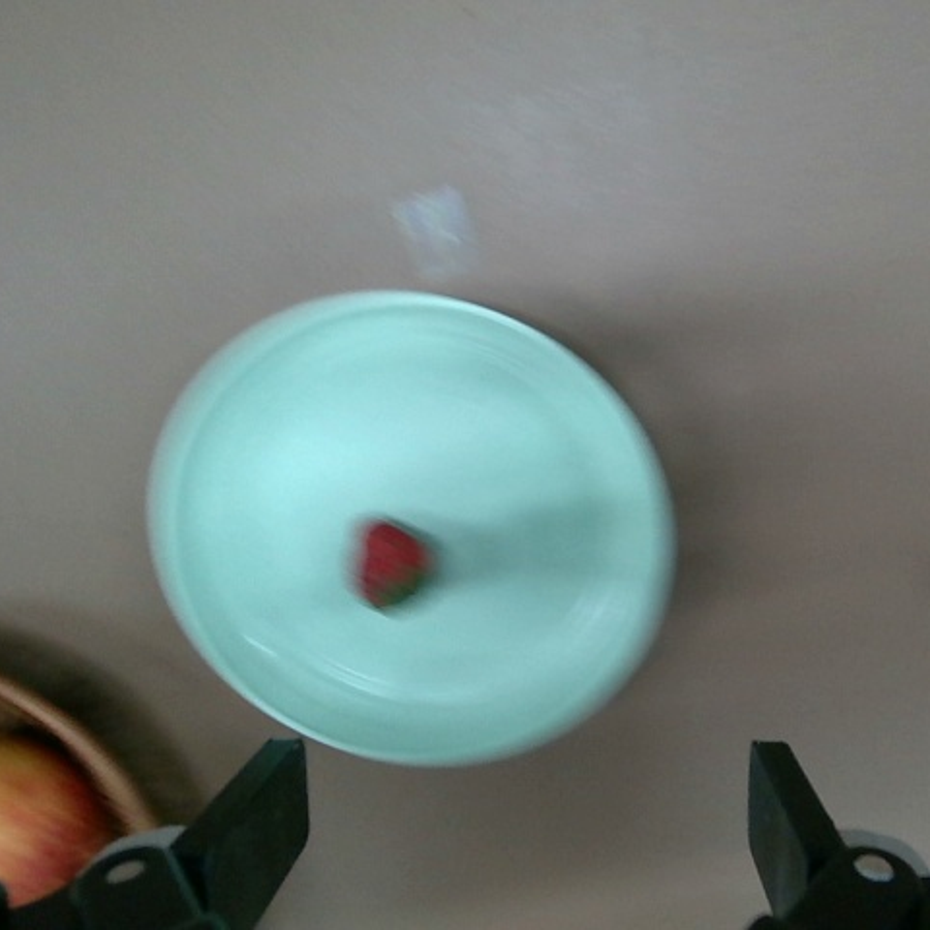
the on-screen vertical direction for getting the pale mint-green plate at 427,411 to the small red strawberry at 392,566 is down
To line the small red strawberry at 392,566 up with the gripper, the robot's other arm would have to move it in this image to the right.
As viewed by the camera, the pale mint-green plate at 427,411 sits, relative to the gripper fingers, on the left.
